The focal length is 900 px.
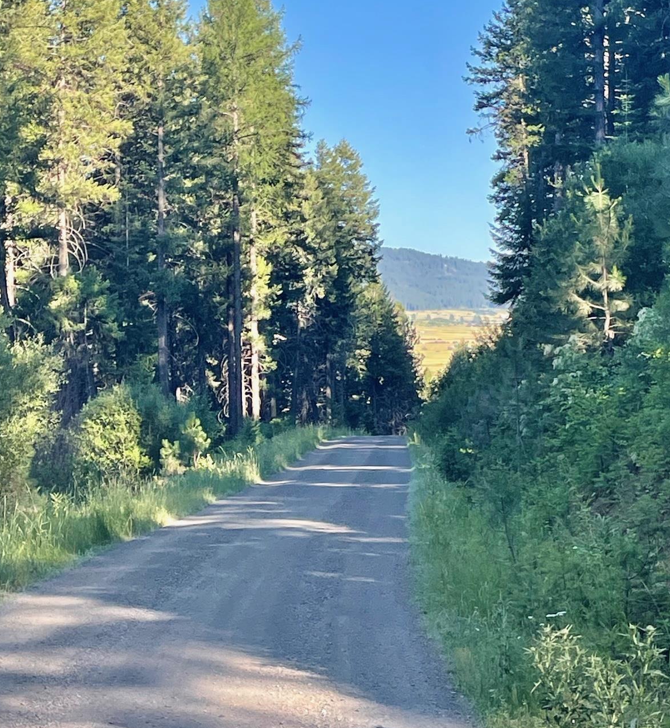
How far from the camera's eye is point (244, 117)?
123 feet

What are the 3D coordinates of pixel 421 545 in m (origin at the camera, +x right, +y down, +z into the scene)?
(1.27, 2.64, 13.18)

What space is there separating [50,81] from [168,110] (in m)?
6.41

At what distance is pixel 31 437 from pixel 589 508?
42.3 feet

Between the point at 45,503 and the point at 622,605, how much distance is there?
1359 centimetres

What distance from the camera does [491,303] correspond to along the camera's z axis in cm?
3309

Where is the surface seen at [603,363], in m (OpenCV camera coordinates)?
(4.71, -0.02, 15.69)

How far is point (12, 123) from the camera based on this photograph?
2584 centimetres

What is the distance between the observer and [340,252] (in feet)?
200

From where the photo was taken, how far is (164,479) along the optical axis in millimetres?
22046

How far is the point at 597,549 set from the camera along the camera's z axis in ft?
23.7

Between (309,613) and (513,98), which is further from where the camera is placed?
(513,98)

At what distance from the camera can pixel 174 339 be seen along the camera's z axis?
172 ft

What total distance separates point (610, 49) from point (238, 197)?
659 inches

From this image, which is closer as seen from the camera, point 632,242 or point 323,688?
point 323,688

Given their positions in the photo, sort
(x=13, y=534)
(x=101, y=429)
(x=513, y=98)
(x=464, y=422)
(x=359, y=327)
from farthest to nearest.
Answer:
(x=359, y=327) → (x=513, y=98) → (x=101, y=429) → (x=464, y=422) → (x=13, y=534)

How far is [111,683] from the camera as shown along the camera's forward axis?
671 centimetres

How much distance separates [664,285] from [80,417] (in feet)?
62.0

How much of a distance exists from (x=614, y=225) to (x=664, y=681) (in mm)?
12332

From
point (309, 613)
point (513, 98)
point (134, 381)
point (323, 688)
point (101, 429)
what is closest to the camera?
point (323, 688)

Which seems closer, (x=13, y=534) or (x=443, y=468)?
(x=13, y=534)

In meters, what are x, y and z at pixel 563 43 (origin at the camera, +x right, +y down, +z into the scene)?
(7.25, -10.19, 28.19)

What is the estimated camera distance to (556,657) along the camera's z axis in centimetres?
571
